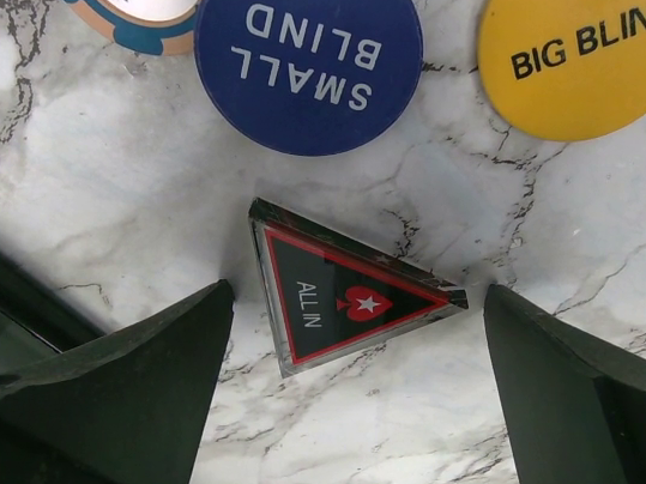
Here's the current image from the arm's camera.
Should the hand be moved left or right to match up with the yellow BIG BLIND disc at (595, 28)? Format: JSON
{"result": "right"}
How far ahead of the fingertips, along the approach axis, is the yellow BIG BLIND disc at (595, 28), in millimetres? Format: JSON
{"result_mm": 15}
